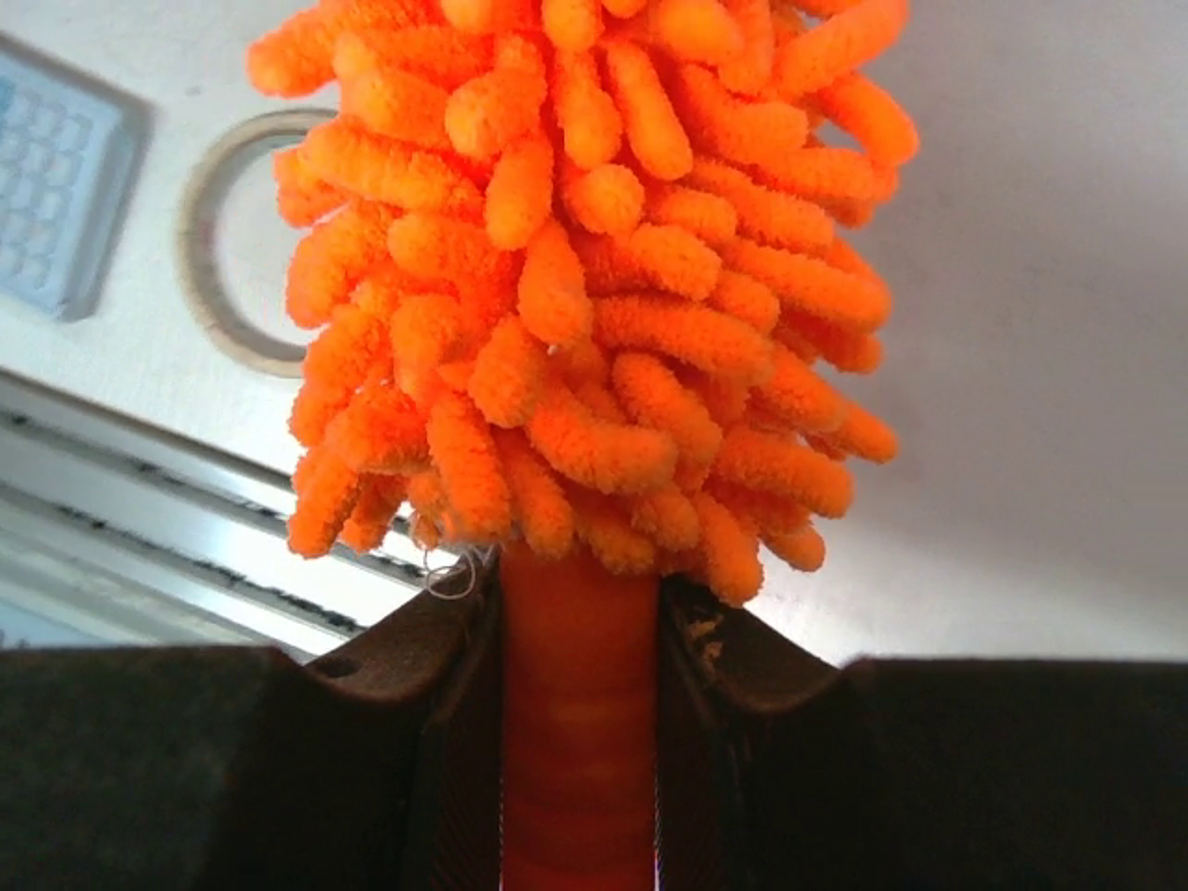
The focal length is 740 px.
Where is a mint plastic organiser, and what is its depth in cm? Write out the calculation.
Location: (71, 134)
Edges: (72, 71), (72, 318)
Apparent size = 318 - 71 = 247 px
Physical size ~ 9.1 cm
Distance = focal length * physical size / apparent size = 740 * 9.1 / 247 = 27.3 cm
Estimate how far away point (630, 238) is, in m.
0.09
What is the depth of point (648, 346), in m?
0.10
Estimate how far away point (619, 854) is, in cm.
11.0
